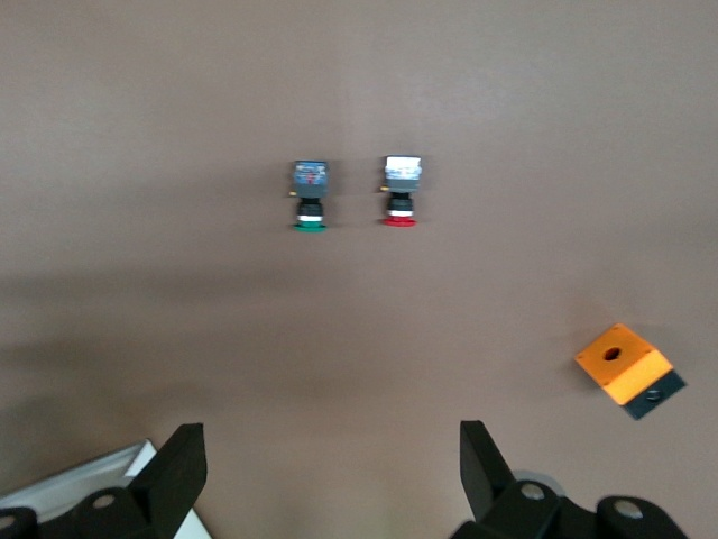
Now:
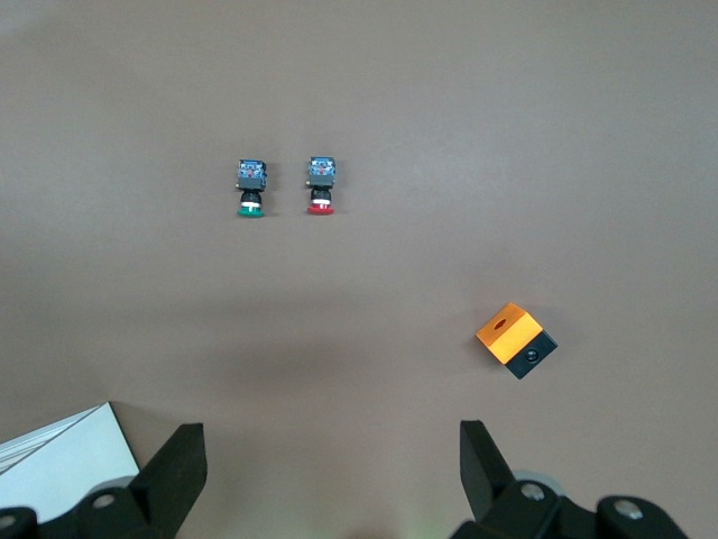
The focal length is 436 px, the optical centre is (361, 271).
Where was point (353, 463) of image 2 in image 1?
[428, 490]
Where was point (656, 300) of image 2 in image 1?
out of view
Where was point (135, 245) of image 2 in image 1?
[164, 266]
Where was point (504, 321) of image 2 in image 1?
[617, 352]
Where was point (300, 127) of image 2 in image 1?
[370, 112]
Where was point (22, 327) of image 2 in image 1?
[38, 362]
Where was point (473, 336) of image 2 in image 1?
[572, 359]
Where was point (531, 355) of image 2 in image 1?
[652, 394]
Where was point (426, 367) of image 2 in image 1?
[515, 394]
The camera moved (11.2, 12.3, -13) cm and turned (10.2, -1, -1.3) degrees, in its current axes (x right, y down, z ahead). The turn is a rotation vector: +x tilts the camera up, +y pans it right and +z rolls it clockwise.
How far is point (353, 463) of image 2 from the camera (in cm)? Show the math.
Match in image 1: (428, 490)
Lens distortion: small
With the camera's turn undone = (428, 490) rotated by (-10.2, 1, 1.3) degrees = (438, 601)
Shift in y = 601 − 463 = 138 px
Pixels from centre = 601 − 271 = 330 px
Depth = (focal length × move down − pixels from centre × move ahead) ÷ shift = (436 × 12.3 − 330 × (-13)) ÷ 138 = (5362.8 − (-4290)) ÷ 138 = 9652.8 ÷ 138 = 69.9 cm
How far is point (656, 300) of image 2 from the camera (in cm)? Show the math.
Match in image 1: out of view, so can't triangulate
Estimated depth ≈ 65.2 cm
